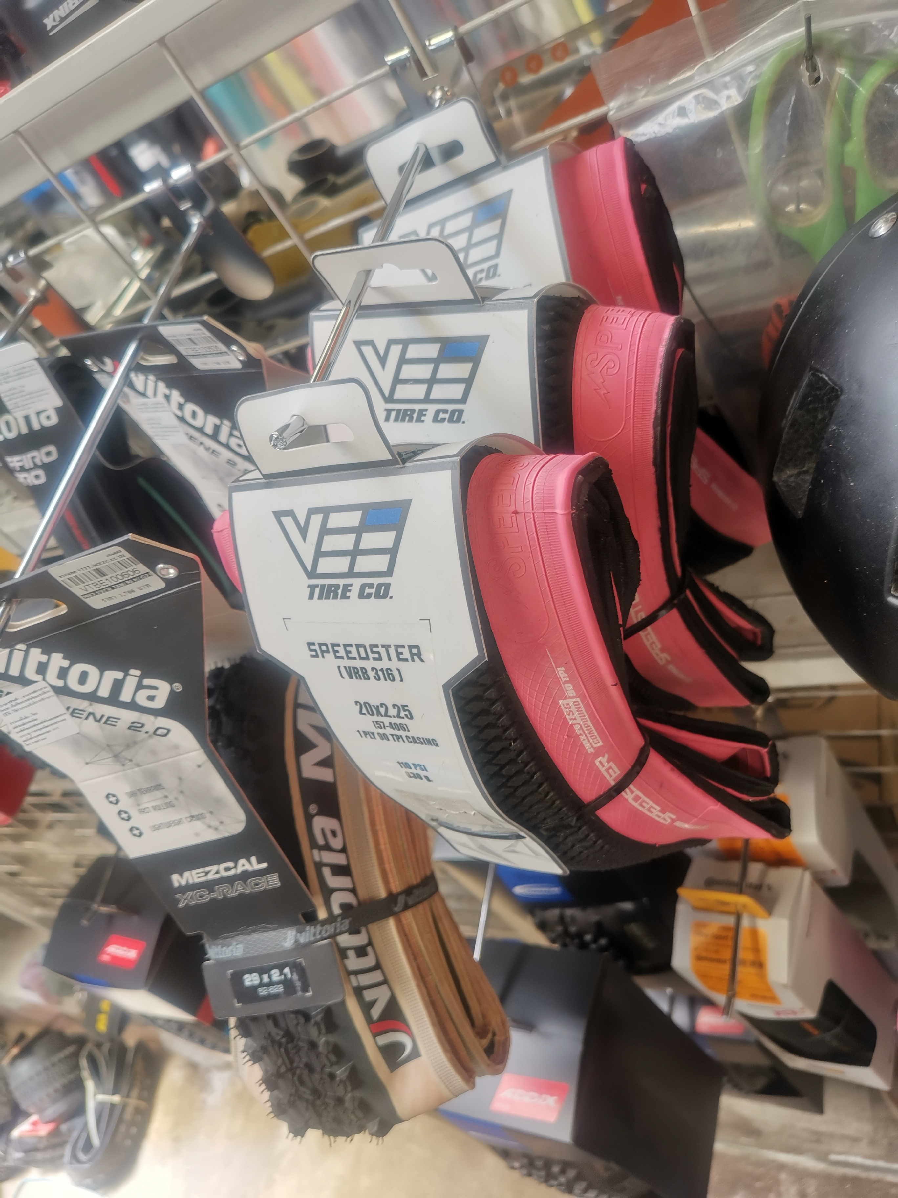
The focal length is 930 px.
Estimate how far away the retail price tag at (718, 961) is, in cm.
75.5
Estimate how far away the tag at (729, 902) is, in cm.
74.3
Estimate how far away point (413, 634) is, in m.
0.292
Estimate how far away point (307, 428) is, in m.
0.279
